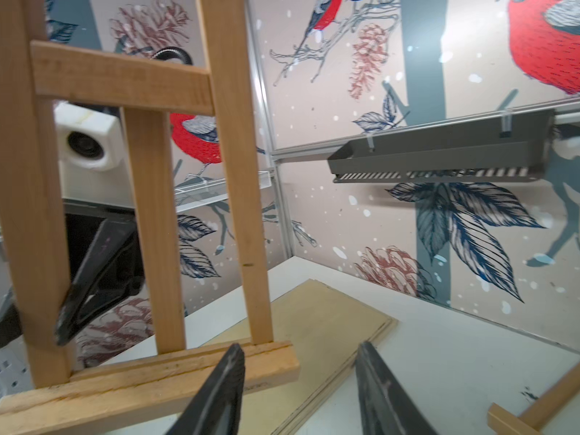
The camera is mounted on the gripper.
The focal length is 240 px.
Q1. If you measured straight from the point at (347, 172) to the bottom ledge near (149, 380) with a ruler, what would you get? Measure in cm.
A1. approximately 51.2 cm

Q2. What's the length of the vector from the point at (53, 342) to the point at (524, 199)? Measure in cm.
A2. approximately 69.3 cm

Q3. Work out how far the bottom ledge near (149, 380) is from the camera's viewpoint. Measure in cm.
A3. approximately 16.1 cm

